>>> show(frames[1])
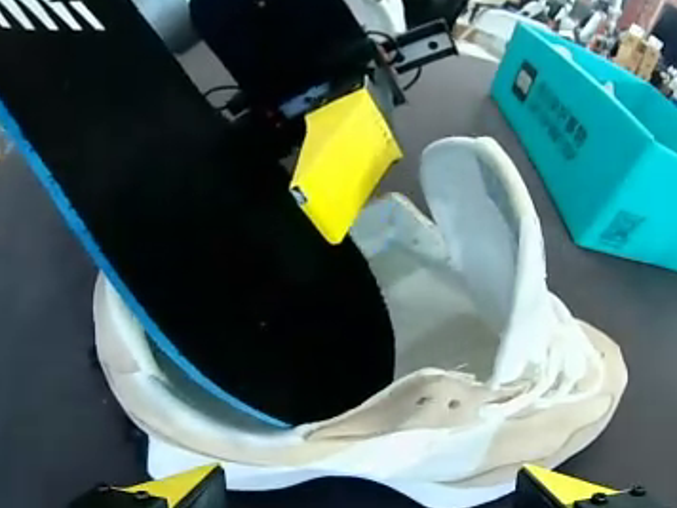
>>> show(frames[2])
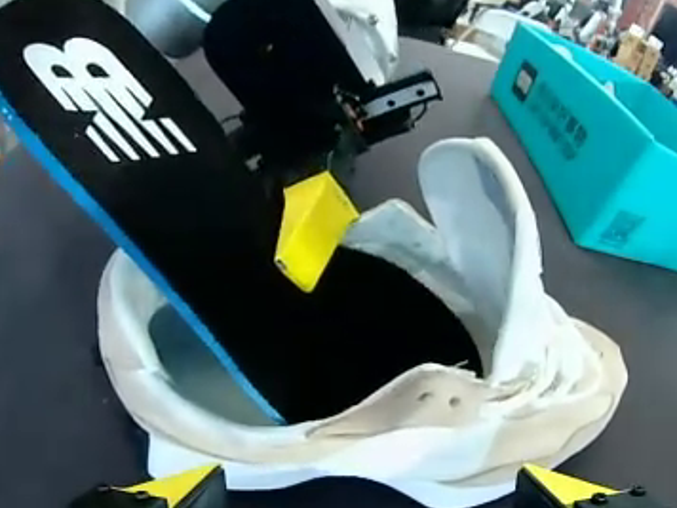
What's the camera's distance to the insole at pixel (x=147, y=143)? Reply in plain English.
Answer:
The insole at pixel (x=147, y=143) has a depth from the camera of 96mm.
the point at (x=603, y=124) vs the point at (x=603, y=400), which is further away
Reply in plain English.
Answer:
Measured from the camera, the farther of the point at (x=603, y=124) and the point at (x=603, y=400) is the point at (x=603, y=124).
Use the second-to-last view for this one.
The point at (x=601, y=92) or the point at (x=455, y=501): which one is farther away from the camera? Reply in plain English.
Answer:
From the camera's viewpoint, the farther of the point at (x=601, y=92) and the point at (x=455, y=501) is the point at (x=601, y=92).
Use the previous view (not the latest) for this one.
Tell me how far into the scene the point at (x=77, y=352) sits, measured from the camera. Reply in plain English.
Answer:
The point at (x=77, y=352) is at a depth of 212mm.
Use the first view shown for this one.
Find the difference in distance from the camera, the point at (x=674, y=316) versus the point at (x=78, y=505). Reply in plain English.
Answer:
Seen from the camera, the point at (x=674, y=316) lies further off than the point at (x=78, y=505) by about 255mm.
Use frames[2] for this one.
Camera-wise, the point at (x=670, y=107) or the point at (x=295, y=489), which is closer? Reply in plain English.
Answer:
Comparing the point at (x=670, y=107) and the point at (x=295, y=489), the smaller distance from the camera belongs to the point at (x=295, y=489).
